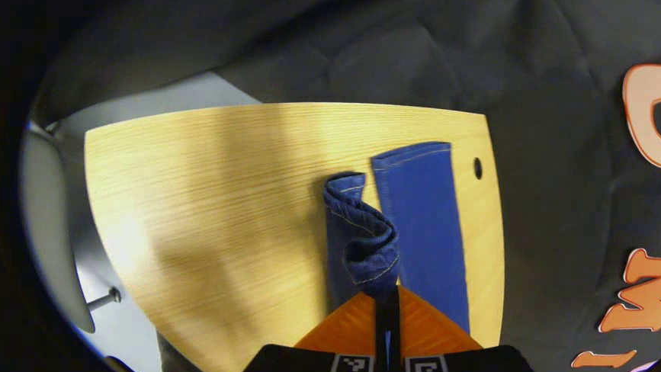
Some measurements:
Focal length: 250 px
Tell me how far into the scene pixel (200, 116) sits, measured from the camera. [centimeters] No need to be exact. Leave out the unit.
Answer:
19
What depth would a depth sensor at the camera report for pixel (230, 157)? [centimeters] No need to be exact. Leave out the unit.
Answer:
21
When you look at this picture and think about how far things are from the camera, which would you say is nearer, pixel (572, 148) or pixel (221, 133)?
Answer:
pixel (221, 133)
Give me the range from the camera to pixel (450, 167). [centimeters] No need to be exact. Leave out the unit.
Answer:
43
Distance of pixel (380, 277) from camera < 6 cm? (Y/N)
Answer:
N
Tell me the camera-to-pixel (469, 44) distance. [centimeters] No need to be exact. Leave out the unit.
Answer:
50
